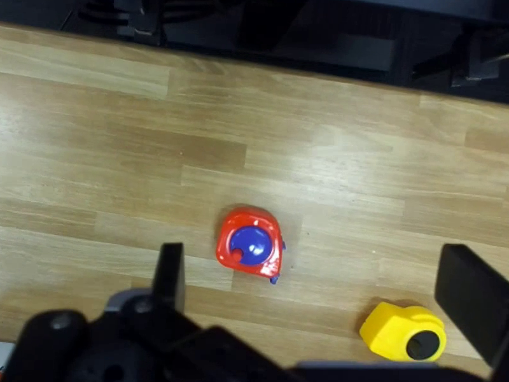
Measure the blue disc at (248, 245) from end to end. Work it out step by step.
True size ≈ 3.5 cm
Endpoints: (230, 245), (271, 245)
Size in pixels = 271 - 230 = 41 px
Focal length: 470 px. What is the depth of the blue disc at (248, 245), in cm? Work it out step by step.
Distance = focal length * true size / size in pixels = 470 * 3.5 / 41 = 40.1 cm
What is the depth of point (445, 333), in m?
0.401
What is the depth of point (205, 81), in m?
0.394
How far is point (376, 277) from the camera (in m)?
0.423
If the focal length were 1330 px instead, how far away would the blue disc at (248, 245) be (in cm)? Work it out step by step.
Distance = focal length * true size / size in pixels = 1330 * 3.5 / 41 = 113.5 cm
